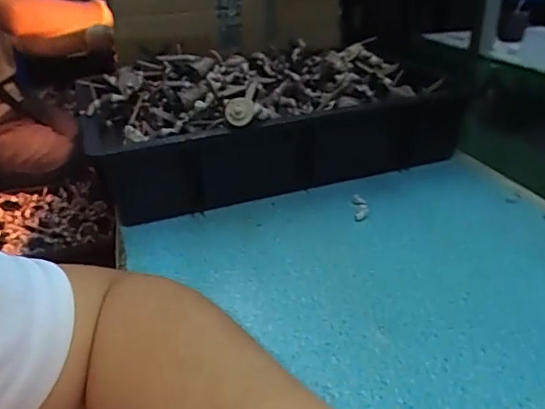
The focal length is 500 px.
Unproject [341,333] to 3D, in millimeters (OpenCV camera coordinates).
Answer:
(50, 94, 363)

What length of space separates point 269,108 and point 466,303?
0.906 feet

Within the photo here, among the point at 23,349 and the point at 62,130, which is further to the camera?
the point at 62,130

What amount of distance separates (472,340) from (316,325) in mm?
108

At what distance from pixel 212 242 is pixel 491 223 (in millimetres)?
273

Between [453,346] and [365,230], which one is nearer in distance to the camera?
[453,346]

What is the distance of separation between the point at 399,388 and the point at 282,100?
1.113 ft

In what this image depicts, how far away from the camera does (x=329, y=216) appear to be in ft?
1.678

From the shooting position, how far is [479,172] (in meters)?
0.592

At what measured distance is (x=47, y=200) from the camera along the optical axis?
108.8 cm

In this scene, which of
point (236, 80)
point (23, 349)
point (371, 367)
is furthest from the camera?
point (236, 80)

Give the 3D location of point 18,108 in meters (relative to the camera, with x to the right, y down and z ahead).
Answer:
(-0.610, -0.230, 1.175)

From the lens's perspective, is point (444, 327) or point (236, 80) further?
point (236, 80)

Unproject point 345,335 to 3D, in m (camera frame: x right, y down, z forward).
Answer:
(0.053, 0.095, 0.362)

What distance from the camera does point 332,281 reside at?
1.358 ft

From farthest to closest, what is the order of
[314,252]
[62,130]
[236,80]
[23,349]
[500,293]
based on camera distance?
[62,130] → [236,80] → [314,252] → [500,293] → [23,349]

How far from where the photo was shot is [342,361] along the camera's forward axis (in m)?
0.337

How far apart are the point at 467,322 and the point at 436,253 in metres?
0.087

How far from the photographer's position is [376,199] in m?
0.531

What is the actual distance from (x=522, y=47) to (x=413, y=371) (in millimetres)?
1104

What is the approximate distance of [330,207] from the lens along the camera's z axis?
525 mm

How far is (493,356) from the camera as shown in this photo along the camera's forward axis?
334 mm

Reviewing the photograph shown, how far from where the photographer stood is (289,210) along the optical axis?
532 millimetres
